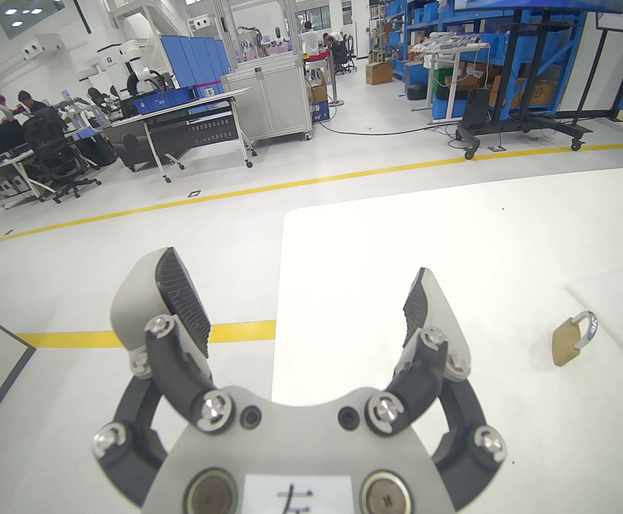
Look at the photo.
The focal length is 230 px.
distance camera pixel <206, 114> Answer: 2.51 m
What's the depth of pixel <94, 127> in this frame? Answer: 4.03 m
What's the difference between how far pixel <157, 80> is and how far pixel <480, 396> is from the camera? Answer: 2.81 m
How far is it from pixel <94, 127> over to pixel <219, 195>? Answer: 3.92 m
Which would the camera see as farther away: pixel <219, 195> or pixel <293, 154>? Answer: pixel <293, 154>
Pixel <474, 98> is how far from the camera? Answer: 1.81 m
Calculate the distance from pixel <480, 396> to pixel <293, 154>. Answer: 2.87 m
